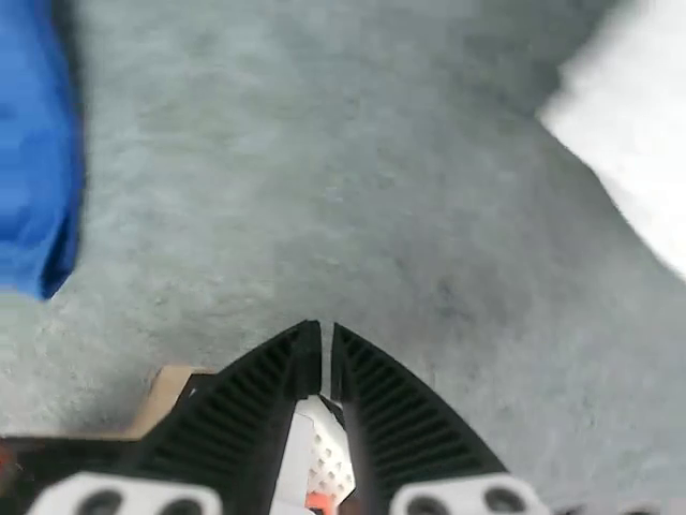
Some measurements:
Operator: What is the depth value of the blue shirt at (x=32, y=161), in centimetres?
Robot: 20 cm
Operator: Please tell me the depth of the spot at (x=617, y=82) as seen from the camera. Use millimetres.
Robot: 154 mm
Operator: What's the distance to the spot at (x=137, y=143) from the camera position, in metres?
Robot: 0.19 m
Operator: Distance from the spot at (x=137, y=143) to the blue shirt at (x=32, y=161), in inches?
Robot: 2 in
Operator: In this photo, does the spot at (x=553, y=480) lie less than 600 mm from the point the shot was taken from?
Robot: yep
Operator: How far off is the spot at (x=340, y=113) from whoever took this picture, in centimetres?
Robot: 18 cm
